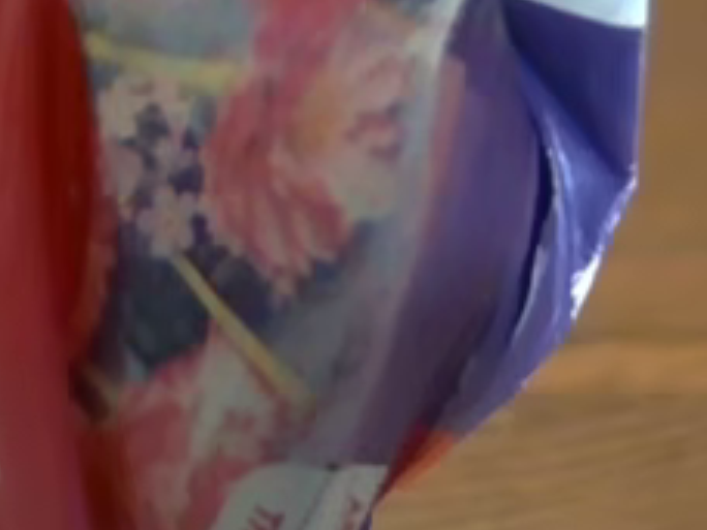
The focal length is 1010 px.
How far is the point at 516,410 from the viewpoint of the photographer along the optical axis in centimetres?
32.3

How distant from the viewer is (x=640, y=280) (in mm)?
353

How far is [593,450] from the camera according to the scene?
13.13 inches

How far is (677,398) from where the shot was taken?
0.352 meters

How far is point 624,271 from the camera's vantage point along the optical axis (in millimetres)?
351

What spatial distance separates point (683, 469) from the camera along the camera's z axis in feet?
1.141
